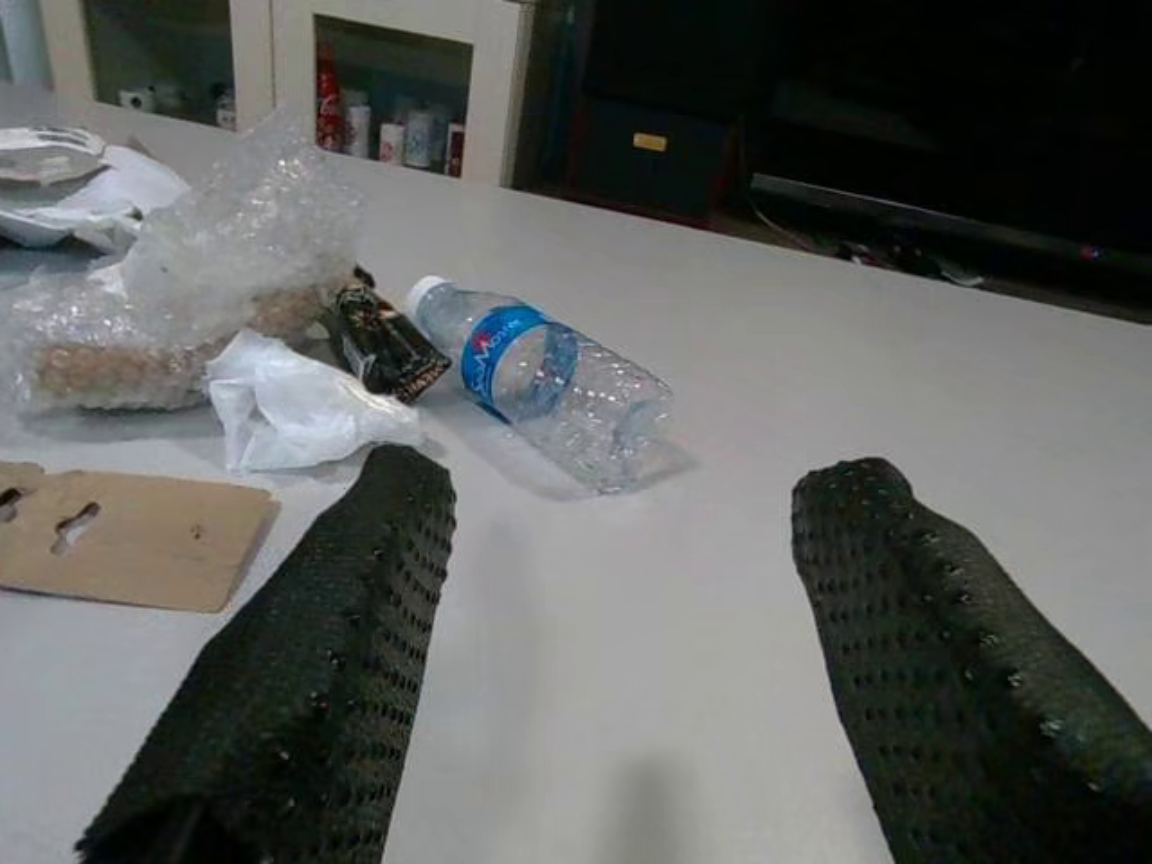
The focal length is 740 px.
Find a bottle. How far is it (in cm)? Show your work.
Pixel: (542, 377)
Edges: (508, 423), (585, 335)
Size in pixels = √((585 - 508)² + (423 - 335)²) = 117 px
True size ≈ 5.2 cm
Depth = focal length × true size / size in pixels = 740 × 5.2 / 117 = 32.9 cm
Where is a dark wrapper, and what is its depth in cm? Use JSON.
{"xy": [382, 339], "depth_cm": 33.2}
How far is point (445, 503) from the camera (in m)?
0.10
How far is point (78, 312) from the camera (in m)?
0.26
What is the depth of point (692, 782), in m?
0.20
